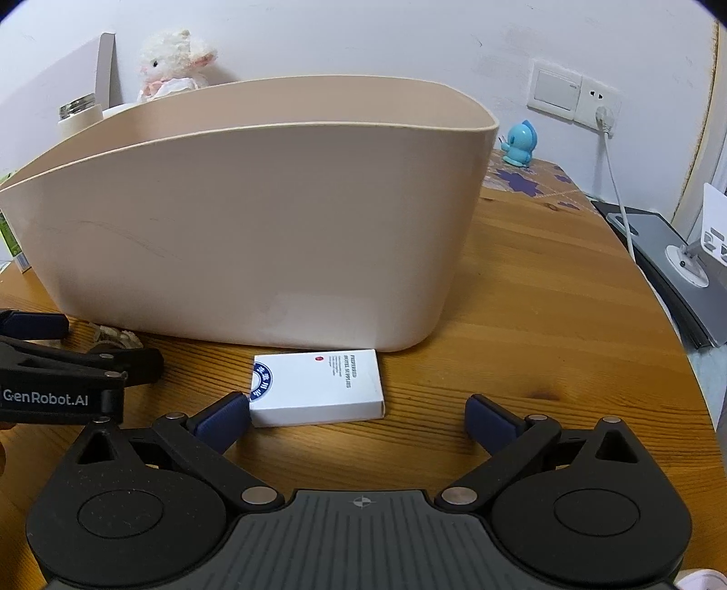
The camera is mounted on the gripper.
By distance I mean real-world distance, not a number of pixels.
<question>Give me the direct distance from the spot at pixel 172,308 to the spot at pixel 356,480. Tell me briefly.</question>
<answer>Just about 5 inches.</answer>
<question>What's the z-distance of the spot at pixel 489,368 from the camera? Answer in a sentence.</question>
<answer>I'd say 7 inches.</answer>
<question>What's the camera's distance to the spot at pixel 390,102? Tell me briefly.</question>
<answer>Estimated at 9 inches.</answer>
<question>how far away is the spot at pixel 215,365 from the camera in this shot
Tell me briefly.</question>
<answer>About 7 inches.</answer>
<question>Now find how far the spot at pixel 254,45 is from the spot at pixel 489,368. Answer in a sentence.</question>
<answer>The distance is about 23 inches.</answer>
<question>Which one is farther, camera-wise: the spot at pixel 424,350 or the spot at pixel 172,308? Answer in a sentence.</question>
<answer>It would be the spot at pixel 424,350.</answer>
